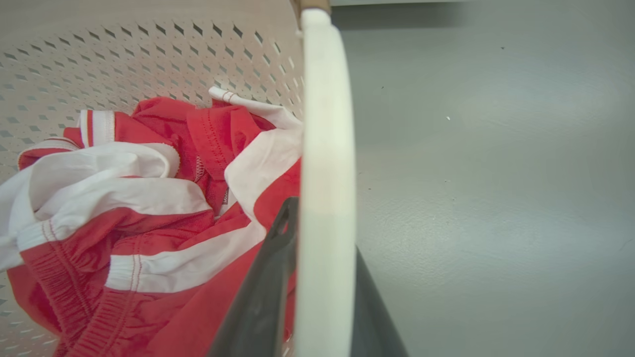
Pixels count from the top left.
- Estimate the distance between the camera and the spot at column 477, row 321. Roughly is fine. Write numbers in words.
- Seventeen centimetres
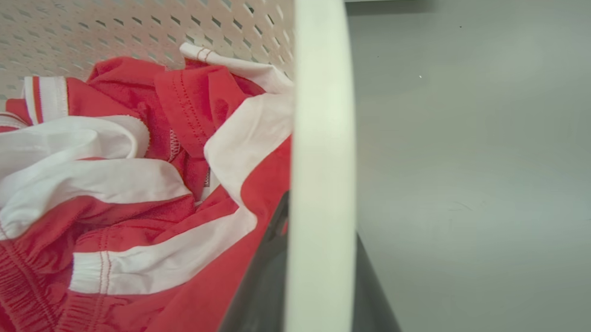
- Estimate the distance between the camera and the spot at column 202, row 284. Roughly is fine. Write numbers in words.
- Fourteen centimetres
